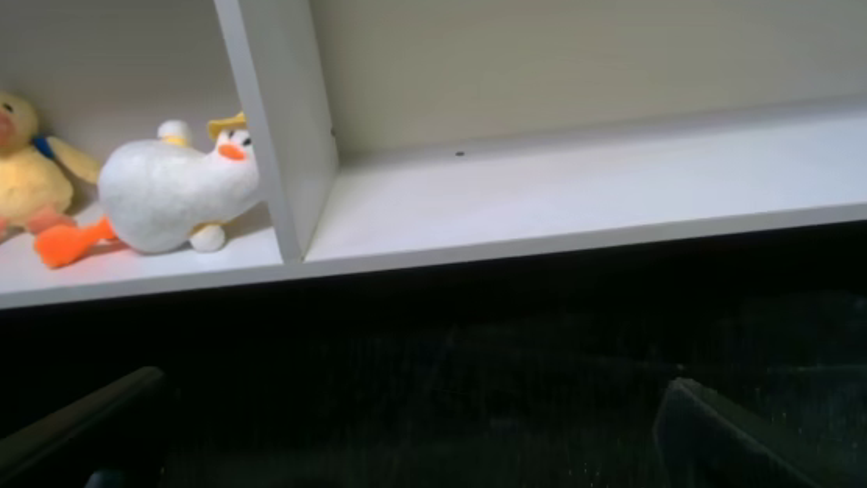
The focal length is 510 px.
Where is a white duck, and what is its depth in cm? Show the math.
Position in the image: (176, 190)
Endpoints: (139, 141), (150, 251)
Apparent span = √((150 − 139)² + (251 − 141)²) = 111 px
Actual span ≈ 7.5 cm
Depth = focal length × actual span ÷ apparent span = 510 × 7.5 ÷ 111 = 34.5 cm
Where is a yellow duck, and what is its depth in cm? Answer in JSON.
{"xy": [14, 173], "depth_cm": 39.3}
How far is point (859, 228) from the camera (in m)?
0.403
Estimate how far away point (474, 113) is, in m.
0.470
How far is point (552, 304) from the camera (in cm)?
38.3
